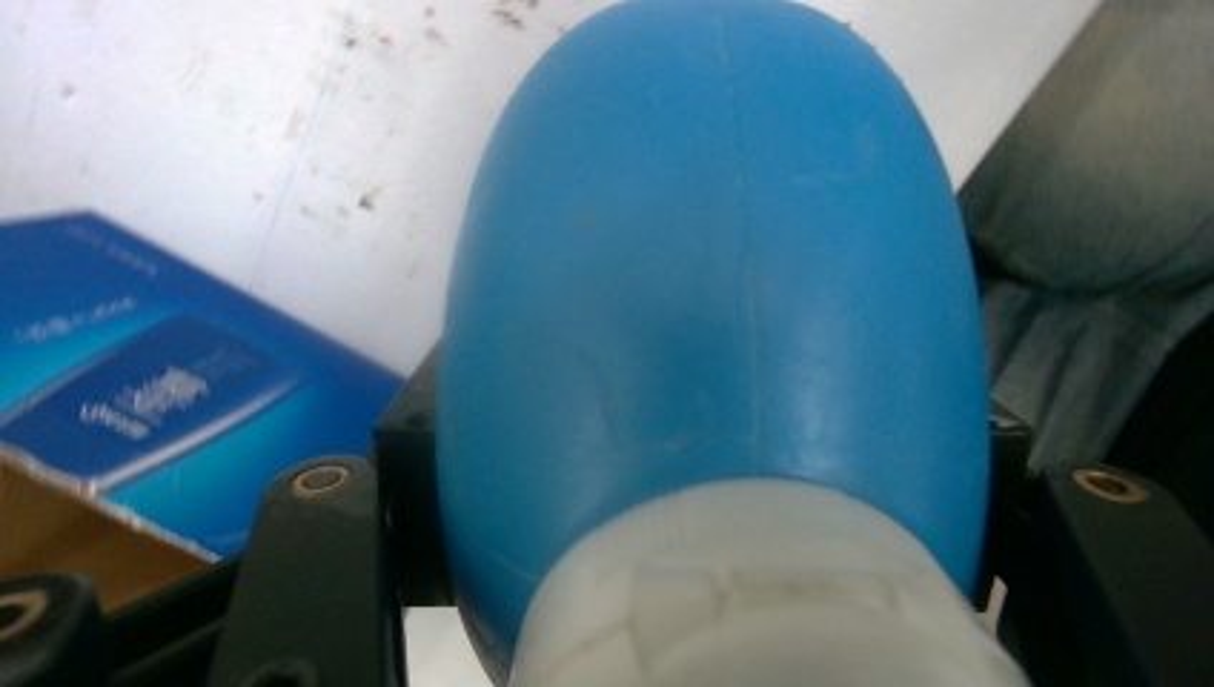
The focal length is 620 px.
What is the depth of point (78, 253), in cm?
29.5
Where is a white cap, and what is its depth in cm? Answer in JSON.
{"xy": [751, 582], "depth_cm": 5.0}
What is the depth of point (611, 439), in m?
0.065
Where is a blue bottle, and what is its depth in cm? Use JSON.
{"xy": [714, 373], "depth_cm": 6.5}
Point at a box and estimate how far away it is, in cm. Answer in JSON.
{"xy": [176, 393], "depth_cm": 25.2}
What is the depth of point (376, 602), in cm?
5.6
